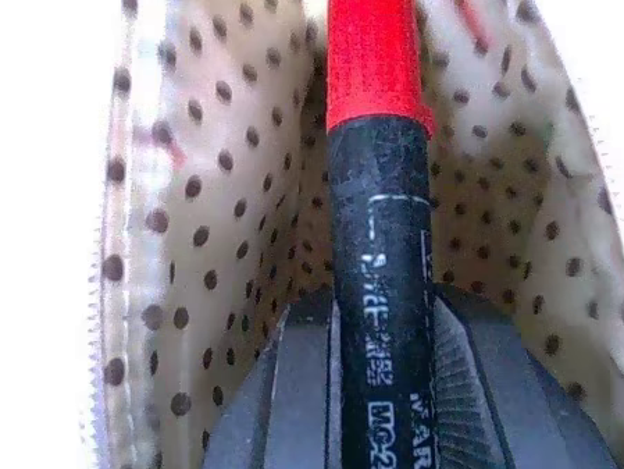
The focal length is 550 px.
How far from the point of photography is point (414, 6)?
0.339ft

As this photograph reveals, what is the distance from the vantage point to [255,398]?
66mm

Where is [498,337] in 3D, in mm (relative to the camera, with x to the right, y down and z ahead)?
(24, 13, 70)

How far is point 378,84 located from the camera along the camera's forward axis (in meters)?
0.091

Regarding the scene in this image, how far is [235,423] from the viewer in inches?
2.50

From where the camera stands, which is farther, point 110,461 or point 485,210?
point 485,210

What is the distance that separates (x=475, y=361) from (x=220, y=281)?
45mm

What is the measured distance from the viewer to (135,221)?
0.078 m

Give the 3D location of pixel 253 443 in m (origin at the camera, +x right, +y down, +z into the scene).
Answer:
(-0.006, 0.023, 0.061)

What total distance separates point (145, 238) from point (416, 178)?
4.3 cm

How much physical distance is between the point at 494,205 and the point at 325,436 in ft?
0.215

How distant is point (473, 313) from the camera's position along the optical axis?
7.6 centimetres

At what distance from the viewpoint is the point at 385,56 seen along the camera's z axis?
92 mm

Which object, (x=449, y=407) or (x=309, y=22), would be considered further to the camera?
(x=309, y=22)

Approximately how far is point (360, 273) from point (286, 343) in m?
0.019

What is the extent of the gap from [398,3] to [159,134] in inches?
1.83

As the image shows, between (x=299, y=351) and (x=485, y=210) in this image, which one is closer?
(x=299, y=351)

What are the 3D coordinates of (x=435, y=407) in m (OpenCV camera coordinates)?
(0.019, 0.026, 0.081)

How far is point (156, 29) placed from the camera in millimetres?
84

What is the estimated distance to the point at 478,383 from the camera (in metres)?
0.063

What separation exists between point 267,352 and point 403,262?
2.6 centimetres
